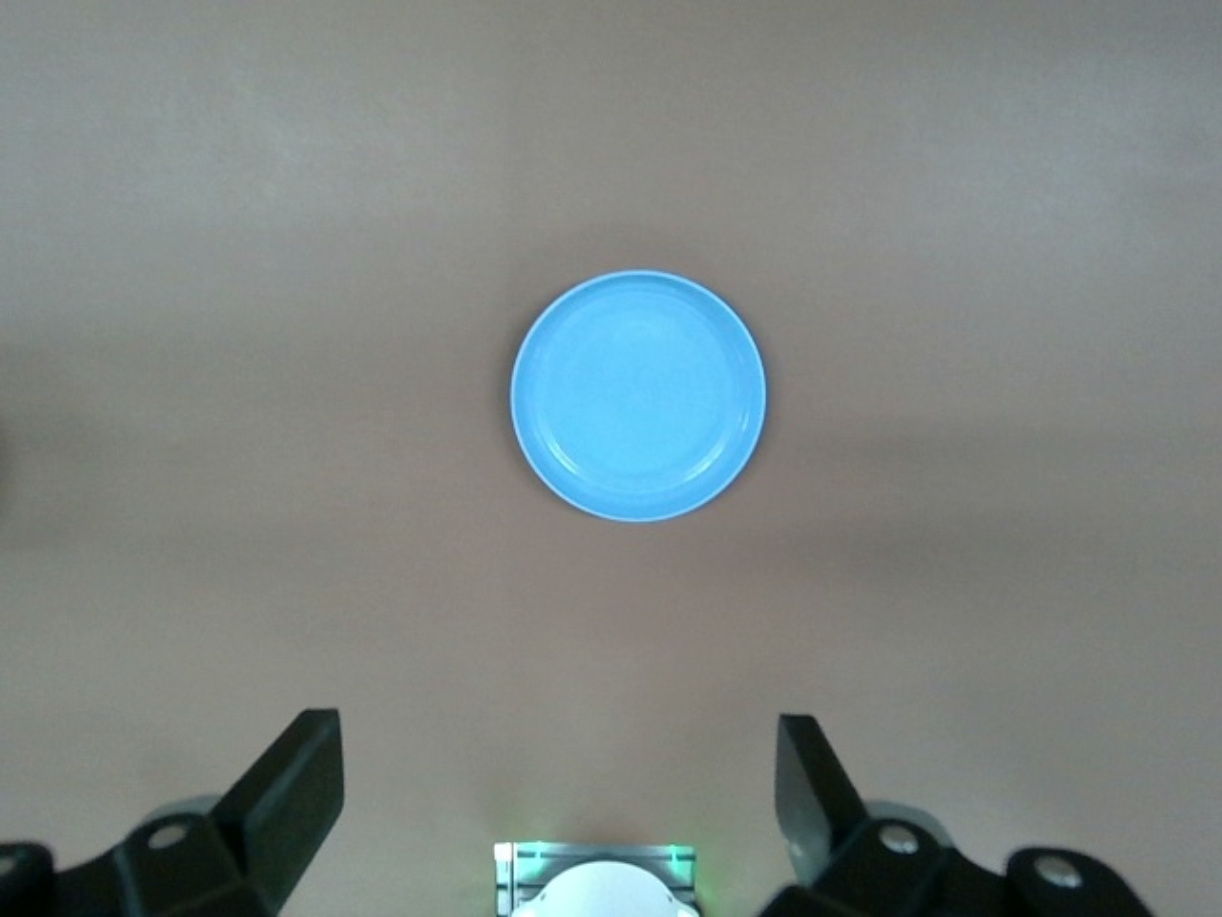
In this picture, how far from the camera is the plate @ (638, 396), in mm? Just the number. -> 589
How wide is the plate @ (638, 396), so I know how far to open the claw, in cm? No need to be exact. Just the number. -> 20
